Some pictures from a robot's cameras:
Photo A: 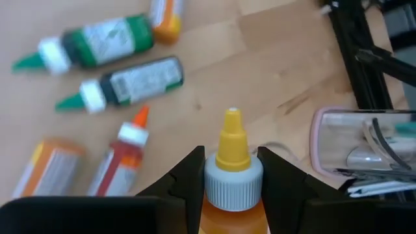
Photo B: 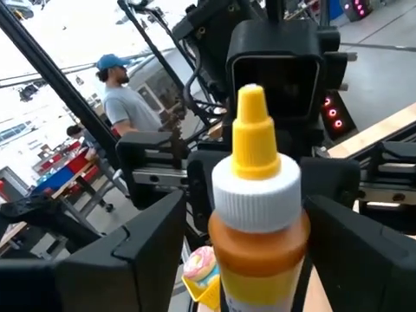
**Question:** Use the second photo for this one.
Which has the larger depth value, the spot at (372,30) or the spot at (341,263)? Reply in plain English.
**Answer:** Of the spot at (372,30) and the spot at (341,263), the one sitting further away is the spot at (372,30).

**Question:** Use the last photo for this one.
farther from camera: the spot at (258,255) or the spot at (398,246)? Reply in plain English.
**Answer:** Out of the spot at (258,255) and the spot at (398,246), the one further from the camera is the spot at (258,255).

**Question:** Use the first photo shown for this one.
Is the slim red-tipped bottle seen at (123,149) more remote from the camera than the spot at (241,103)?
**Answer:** No.

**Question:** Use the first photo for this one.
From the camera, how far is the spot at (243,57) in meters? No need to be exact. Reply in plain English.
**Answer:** The camera depth at the spot at (243,57) is 0.30 meters.

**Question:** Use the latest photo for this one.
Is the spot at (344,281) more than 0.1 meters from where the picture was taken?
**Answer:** No.

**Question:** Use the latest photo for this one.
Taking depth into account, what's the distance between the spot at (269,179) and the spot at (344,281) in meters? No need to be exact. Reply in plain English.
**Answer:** The straight-line distance between the spot at (269,179) and the spot at (344,281) is 0.03 meters.

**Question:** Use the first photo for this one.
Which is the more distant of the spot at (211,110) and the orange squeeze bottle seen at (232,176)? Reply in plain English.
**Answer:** Out of the spot at (211,110) and the orange squeeze bottle seen at (232,176), the one further from the camera is the spot at (211,110).

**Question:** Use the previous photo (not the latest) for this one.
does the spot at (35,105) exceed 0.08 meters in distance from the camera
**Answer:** Yes.

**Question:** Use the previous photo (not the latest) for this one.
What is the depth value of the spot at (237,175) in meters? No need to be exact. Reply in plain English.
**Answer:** The spot at (237,175) is at a depth of 0.08 meters.

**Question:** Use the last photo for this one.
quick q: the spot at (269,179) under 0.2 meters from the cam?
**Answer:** Yes.

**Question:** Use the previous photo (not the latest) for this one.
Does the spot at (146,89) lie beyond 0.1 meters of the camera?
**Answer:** Yes.

